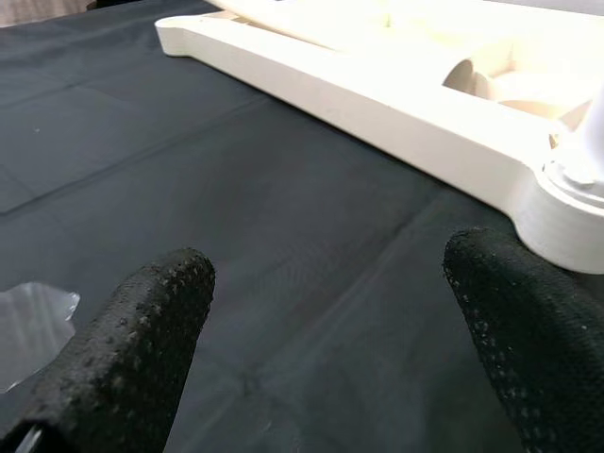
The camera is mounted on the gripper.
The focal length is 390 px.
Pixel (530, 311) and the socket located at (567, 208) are 13.5 centimetres apart.
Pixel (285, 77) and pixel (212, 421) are 28.2 centimetres apart.
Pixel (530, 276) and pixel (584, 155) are 13.6 centimetres apart.
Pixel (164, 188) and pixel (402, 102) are 17.0 centimetres apart.
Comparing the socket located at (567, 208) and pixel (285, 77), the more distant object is pixel (285, 77).
